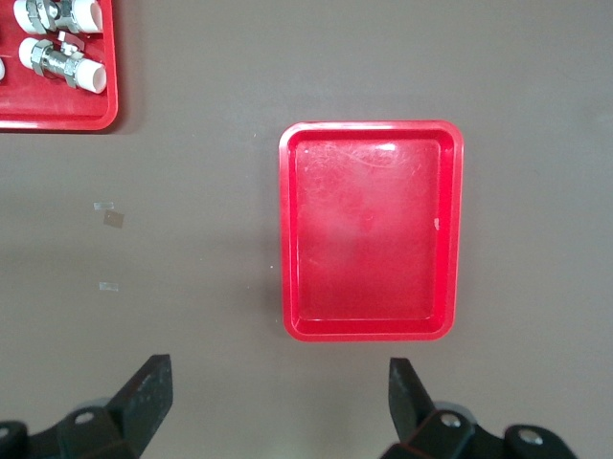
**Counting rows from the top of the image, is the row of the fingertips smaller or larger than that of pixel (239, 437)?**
The row number is smaller for the fingertips.

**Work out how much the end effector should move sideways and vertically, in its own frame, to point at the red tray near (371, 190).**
Aligning the claw with the red tray near (371, 190) in the gripper's frame takes 4.3 in to the right and 2.9 in up.

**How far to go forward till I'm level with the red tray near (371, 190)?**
16.2 in.

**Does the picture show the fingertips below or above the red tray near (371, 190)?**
The fingertips appear below the red tray near (371, 190) in the picture.

